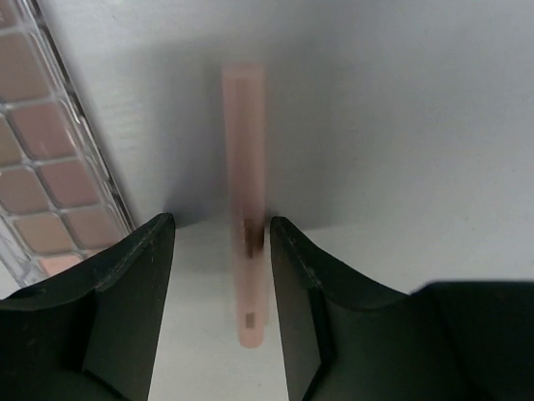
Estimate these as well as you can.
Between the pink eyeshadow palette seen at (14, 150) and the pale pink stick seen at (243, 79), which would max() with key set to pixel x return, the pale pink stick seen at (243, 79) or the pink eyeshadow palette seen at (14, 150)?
the pale pink stick

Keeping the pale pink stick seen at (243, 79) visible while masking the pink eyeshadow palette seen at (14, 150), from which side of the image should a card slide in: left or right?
left

